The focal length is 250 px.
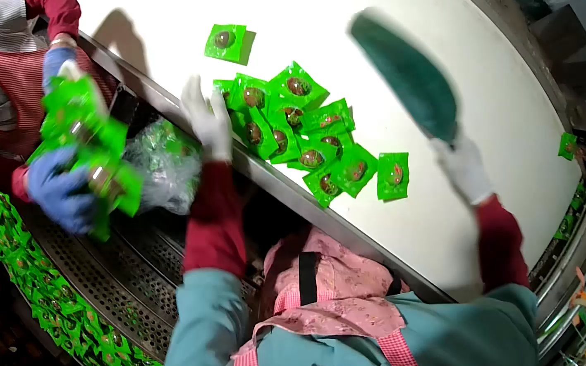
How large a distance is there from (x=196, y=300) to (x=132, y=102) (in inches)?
24.47

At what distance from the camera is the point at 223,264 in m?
0.364

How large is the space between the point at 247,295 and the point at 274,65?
78.4cm

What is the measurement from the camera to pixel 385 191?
1.623 ft

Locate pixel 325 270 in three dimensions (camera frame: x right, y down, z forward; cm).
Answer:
(6.3, 16.5, 45.9)

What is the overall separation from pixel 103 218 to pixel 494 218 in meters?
0.620

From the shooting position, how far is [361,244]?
1.730ft

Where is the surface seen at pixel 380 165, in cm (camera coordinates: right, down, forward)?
(17.3, -3.2, 48.1)

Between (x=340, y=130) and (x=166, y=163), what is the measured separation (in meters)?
0.570

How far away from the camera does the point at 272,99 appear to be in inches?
19.29

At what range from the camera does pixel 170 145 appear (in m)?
0.705

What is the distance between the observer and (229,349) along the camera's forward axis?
0.268 m

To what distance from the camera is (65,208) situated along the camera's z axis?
0.225 m

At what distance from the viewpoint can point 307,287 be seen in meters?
0.424

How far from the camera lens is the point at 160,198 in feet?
2.232

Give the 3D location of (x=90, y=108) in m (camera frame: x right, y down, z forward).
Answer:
(-0.216, -0.078, 0.199)
